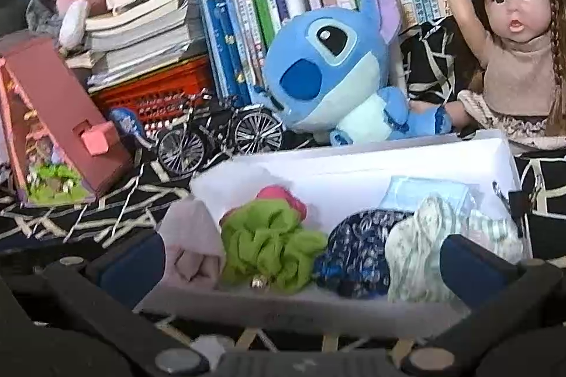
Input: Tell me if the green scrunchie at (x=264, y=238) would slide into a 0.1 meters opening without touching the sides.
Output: Yes
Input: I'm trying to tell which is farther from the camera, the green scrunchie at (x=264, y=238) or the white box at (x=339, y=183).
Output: white box
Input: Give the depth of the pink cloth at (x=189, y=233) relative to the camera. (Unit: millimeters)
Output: 300
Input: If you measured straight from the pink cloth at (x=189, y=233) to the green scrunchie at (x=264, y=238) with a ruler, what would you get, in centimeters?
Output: 5.5
